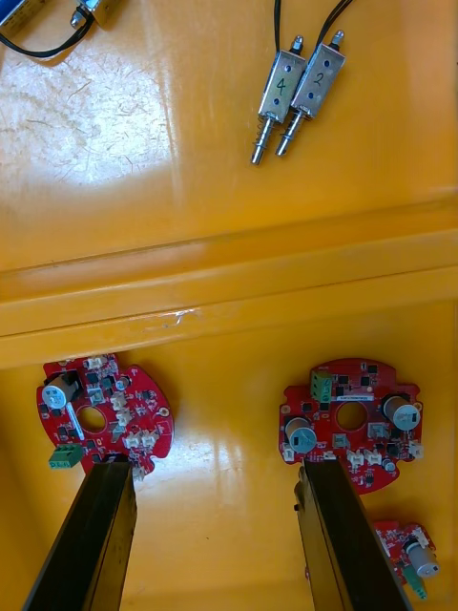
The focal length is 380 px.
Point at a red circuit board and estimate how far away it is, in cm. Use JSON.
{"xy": [147, 406], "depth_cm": 22.7}
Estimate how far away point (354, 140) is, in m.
0.199
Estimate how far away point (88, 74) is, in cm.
19.1
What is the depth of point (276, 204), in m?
0.208
